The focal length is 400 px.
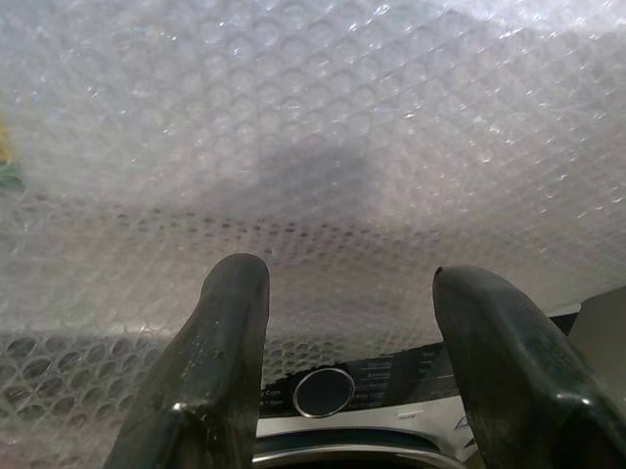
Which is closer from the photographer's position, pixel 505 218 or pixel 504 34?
pixel 504 34

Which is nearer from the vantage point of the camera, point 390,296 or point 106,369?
point 106,369

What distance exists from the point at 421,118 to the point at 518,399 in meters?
0.104

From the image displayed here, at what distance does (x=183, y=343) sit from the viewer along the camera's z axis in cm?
6.3

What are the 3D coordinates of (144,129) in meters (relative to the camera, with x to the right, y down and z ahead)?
(-0.053, -0.033, 0.123)

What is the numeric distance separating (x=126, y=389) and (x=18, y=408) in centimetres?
3.7

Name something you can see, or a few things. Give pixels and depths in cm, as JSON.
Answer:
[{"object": "bubble wrap", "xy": [323, 146], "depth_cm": 14.1}]

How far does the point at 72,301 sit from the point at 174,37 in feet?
0.335

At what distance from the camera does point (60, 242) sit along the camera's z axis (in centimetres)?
13.5

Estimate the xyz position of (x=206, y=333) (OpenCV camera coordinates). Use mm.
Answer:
(-18, 16, 64)

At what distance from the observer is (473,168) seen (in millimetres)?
163

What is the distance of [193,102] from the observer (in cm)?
12.1

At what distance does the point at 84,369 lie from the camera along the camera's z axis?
157 millimetres

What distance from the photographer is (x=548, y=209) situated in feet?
0.621

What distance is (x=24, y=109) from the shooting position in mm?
109

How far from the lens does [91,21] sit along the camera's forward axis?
0.101 metres

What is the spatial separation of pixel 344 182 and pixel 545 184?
9.5cm

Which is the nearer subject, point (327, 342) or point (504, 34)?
point (504, 34)
